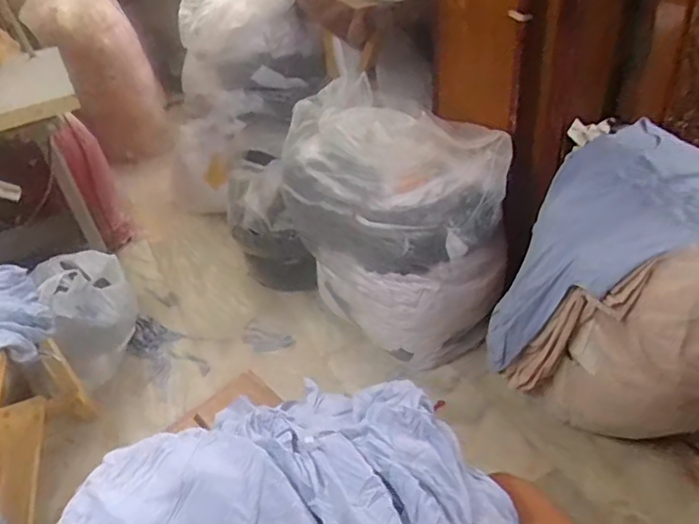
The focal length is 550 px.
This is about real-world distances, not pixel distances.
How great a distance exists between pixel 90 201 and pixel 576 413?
1.64 meters

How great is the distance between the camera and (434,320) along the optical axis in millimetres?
1385

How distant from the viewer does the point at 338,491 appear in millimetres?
523

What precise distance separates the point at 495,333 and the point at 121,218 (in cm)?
152.0

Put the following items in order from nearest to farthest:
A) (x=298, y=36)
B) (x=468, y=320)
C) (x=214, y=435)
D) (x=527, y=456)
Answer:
(x=214, y=435)
(x=527, y=456)
(x=468, y=320)
(x=298, y=36)

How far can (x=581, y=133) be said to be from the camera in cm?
121.8

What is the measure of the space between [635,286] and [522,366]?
339 millimetres

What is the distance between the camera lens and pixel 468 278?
1345mm

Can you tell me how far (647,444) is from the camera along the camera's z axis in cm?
121.2

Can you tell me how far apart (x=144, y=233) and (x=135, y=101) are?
64.1 cm

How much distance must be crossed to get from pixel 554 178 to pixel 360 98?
0.55 m

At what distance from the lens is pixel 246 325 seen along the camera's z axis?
1632 millimetres

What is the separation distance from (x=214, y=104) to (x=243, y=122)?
0.12 m

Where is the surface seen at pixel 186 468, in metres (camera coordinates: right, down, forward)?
(-0.166, 0.209, 0.556)

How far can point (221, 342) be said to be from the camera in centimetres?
162.5

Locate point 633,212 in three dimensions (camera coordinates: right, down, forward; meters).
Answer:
(0.558, -0.098, 1.073)

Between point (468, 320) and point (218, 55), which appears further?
point (218, 55)

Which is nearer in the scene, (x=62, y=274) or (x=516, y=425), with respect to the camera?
(x=516, y=425)

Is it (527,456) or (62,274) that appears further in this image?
(62,274)

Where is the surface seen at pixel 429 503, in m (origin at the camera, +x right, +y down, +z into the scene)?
(0.075, 0.228, 0.516)

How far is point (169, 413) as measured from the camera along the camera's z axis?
4.732 ft

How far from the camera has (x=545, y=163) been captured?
48.41 inches

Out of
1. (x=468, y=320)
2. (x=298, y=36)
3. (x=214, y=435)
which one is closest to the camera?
(x=214, y=435)
